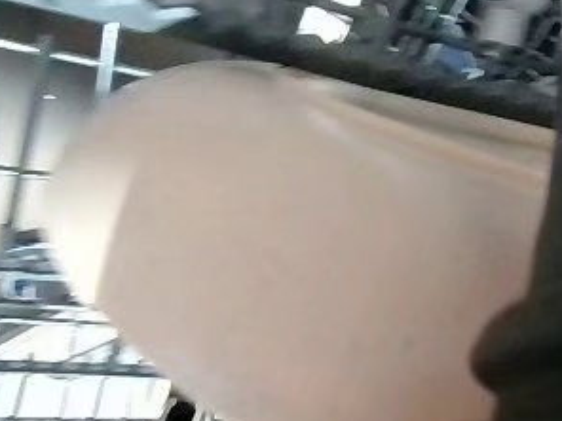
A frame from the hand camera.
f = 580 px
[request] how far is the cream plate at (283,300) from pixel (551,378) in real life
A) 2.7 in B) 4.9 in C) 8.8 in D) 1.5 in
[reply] D)
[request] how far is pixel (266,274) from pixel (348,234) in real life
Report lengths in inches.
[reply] 0.5 in
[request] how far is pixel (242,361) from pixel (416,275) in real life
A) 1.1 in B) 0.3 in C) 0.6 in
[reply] A)
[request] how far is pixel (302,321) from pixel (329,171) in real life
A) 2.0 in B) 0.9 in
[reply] B)
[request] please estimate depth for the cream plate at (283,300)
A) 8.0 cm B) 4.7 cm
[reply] A)
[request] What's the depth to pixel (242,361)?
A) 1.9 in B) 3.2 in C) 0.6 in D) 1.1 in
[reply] B)
